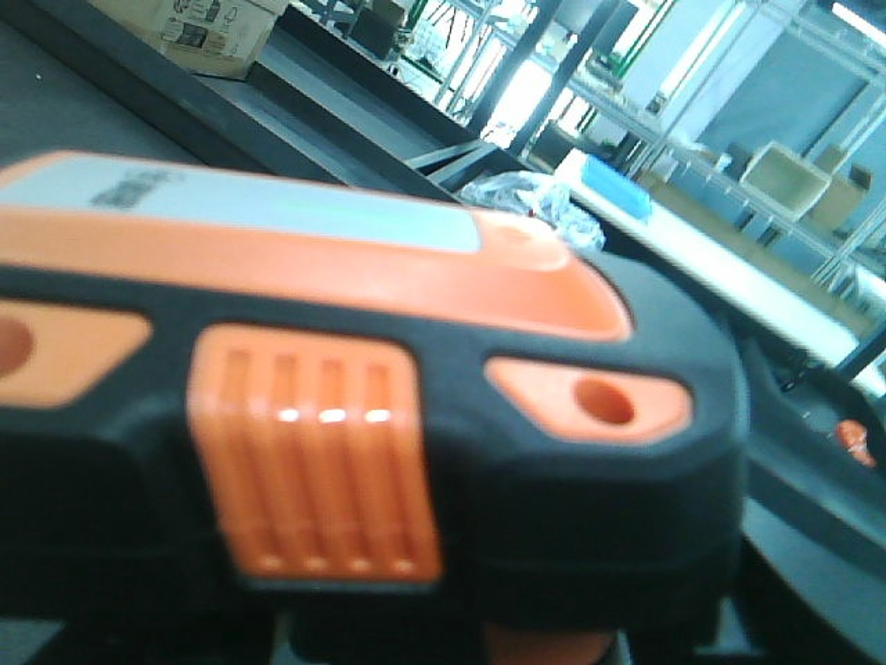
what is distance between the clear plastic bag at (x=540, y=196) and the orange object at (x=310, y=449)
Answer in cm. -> 145.5
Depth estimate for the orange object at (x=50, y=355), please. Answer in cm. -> 6.0
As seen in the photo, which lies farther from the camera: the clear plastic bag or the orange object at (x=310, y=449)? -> clear plastic bag
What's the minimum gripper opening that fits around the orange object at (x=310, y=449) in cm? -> 1.9
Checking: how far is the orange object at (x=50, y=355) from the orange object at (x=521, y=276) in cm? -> 4.7
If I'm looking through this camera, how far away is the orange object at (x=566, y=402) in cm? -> 6.3
